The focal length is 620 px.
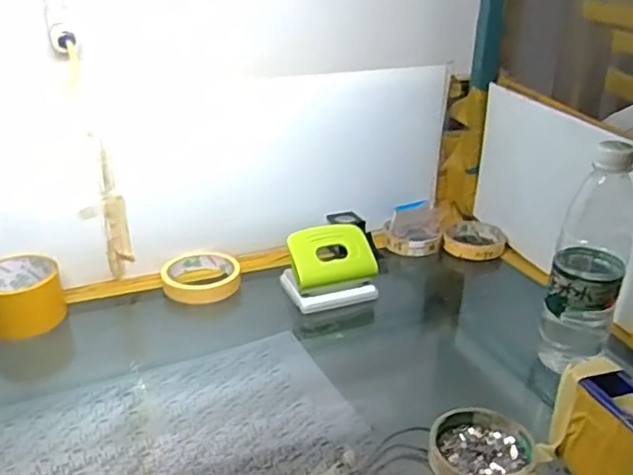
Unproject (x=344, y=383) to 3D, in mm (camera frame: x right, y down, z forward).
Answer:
(50, 259, 1089)

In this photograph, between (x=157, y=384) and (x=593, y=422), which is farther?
(x=157, y=384)

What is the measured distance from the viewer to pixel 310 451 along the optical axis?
0.515 meters

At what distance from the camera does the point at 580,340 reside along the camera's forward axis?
24.09 inches

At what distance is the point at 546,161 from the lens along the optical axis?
2.594 feet

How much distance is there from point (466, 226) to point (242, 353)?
0.430m

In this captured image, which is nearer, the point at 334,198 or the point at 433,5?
the point at 433,5

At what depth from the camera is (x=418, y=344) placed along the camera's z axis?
1.085m

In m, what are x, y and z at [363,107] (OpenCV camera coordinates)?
(0.070, -0.191, 0.927)

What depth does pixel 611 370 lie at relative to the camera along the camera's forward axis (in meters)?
0.483

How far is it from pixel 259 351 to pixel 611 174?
0.381 metres

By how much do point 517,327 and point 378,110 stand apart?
1.245 feet

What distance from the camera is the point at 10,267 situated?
722 mm

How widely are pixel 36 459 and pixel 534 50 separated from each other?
39.69 inches

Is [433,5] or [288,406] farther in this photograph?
[433,5]

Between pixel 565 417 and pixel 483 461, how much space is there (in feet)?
0.247

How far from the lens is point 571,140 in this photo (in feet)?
2.397

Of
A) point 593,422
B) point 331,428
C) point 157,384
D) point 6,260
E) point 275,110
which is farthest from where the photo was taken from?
point 275,110

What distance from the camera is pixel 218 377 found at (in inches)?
24.06

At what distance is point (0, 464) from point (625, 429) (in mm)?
487

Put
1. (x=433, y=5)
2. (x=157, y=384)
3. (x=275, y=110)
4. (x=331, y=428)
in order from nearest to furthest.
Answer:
(x=331, y=428)
(x=157, y=384)
(x=433, y=5)
(x=275, y=110)

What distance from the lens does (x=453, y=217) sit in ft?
3.254

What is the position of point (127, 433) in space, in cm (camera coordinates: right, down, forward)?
(-16.4, 17.0, 53.6)
